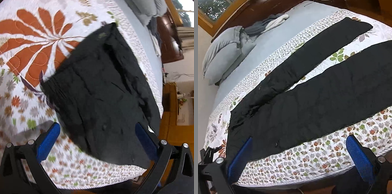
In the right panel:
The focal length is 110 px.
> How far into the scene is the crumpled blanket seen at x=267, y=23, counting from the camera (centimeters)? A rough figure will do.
124 centimeters
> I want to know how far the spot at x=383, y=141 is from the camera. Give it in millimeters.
195 millimeters
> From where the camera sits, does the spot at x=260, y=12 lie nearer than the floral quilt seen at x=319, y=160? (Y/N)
N
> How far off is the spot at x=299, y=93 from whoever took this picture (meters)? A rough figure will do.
0.40 meters
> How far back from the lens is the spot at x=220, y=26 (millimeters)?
1438 millimeters
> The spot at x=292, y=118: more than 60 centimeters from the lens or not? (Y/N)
N
